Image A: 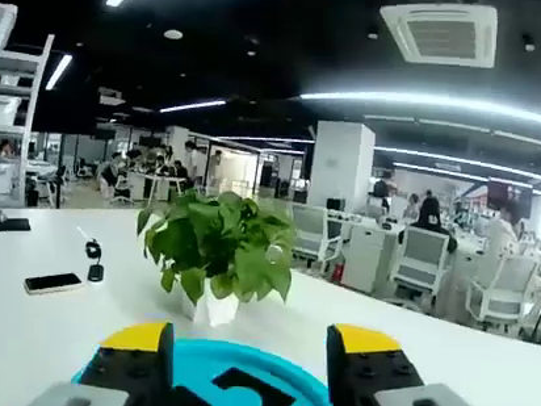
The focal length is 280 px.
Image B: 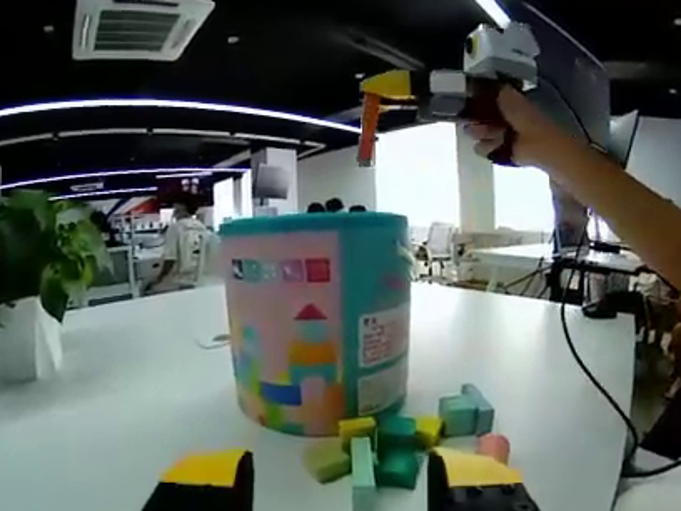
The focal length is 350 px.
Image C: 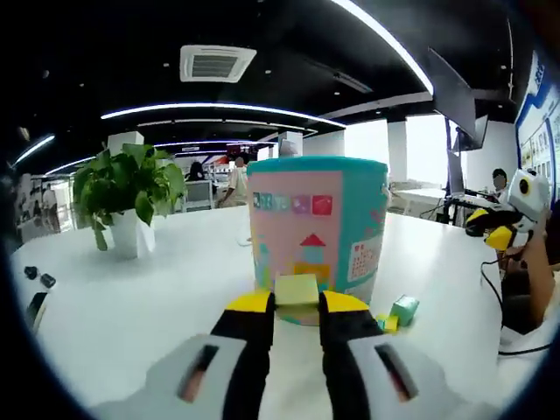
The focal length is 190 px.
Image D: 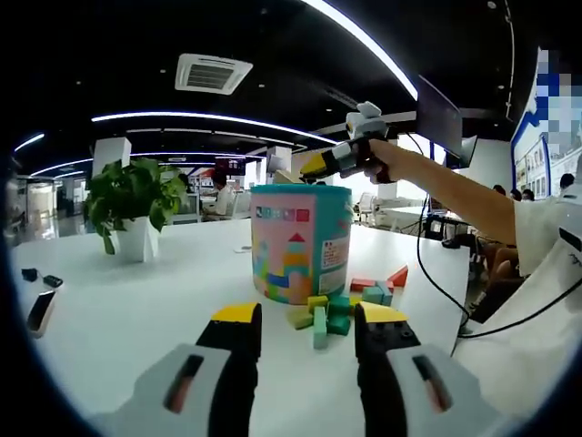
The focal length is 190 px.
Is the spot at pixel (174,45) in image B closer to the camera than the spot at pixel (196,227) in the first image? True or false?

false

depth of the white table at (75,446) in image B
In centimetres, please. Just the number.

23.7

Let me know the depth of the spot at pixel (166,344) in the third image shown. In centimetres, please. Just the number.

14.4

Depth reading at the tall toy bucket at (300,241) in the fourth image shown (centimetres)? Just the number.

29.5

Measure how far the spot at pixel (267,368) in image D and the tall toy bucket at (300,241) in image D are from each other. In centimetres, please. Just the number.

18.9

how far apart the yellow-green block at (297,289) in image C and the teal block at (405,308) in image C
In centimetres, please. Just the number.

16.6

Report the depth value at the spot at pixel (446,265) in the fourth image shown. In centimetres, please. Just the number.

46.0

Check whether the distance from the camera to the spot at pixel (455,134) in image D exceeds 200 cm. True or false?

false

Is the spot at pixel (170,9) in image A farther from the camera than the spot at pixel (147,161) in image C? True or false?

true

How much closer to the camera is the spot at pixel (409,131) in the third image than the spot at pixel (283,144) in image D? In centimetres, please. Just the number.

234.6

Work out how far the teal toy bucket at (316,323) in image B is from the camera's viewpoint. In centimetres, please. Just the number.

28.9

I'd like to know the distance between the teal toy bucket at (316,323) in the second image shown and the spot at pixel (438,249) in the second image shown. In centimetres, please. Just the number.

453.8

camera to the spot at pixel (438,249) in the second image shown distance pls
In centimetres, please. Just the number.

462.4

